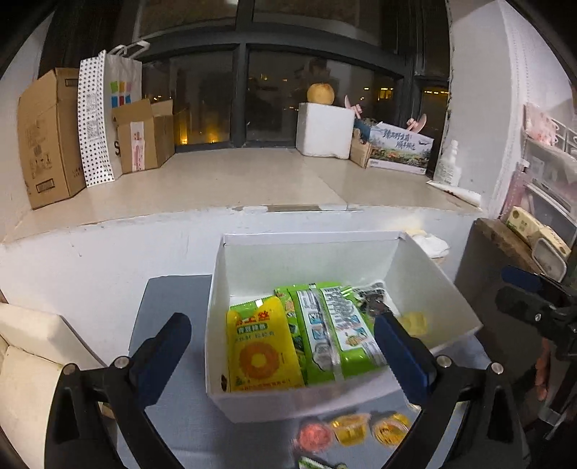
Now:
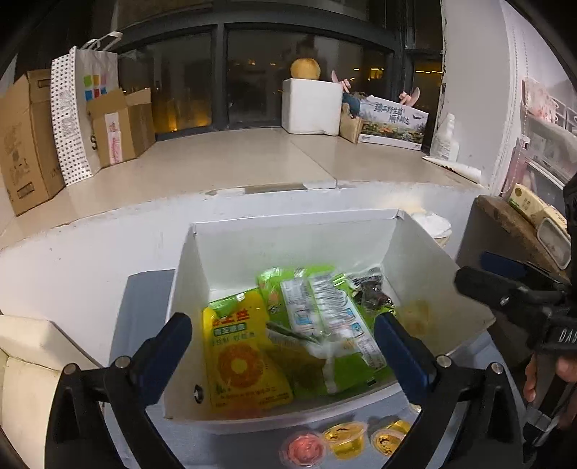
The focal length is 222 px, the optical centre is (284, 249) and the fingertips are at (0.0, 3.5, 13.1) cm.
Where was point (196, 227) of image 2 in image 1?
[227, 238]
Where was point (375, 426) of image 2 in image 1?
[377, 418]
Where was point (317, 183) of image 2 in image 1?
[330, 206]
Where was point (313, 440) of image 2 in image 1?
[322, 429]
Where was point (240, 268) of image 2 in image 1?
[261, 277]
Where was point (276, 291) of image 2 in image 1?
[293, 299]
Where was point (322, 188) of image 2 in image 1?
[335, 210]
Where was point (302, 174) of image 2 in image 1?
[315, 196]
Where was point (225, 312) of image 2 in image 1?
[246, 315]
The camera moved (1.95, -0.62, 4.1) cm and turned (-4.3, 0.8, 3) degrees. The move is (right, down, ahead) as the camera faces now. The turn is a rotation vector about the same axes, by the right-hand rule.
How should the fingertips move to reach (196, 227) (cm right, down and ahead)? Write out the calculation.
Same point in image 1: (227, 238)
Lens distortion: too large to triangulate
Estimated depth ≈ 24.3 cm
Right of the camera ≈ -10.3 cm
Down from the camera ≈ -2.6 cm
Offset = (right, down, depth) − fingertips = (-10.3, -2.6, 24.3) − (0.0, 3.5, 13.1) = (-10.3, -6.1, 11.2) cm
Would the fingertips close on that exact spot? no
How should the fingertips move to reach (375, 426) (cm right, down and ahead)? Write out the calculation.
Same point in image 1: (377, 418)
Lens distortion: too large to triangulate
Estimated depth ≈ 16.9 cm
Right of the camera ≈ 9.9 cm
Down from the camera ≈ 19.2 cm
Offset = (right, down, depth) − fingertips = (9.9, 19.2, 16.9) − (0.0, 3.5, 13.1) = (9.9, 15.7, 3.8) cm
Would the fingertips close on that exact spot? no
